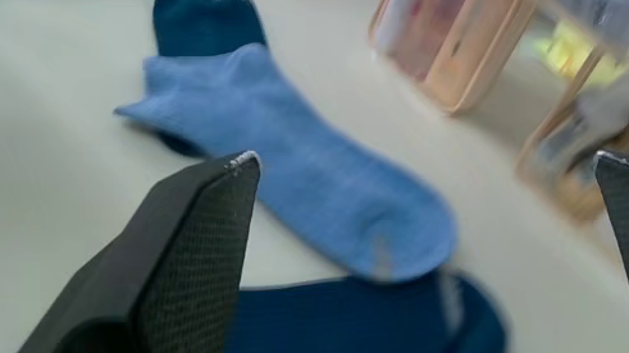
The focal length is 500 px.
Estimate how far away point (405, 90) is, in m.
0.404
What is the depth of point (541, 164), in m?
0.356
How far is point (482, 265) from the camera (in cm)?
28.7
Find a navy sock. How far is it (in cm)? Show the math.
Pixel: (206, 10)
Opposite edges: (152, 20), (253, 3)
Size in the image = sqrt((253 - 152)**2 + (20 - 3)**2) = 102 px
Actual size ~ 7.9 cm
Distance = focal length * actual size / size in the image = 500 * 7.9 / 102 = 38.7 cm
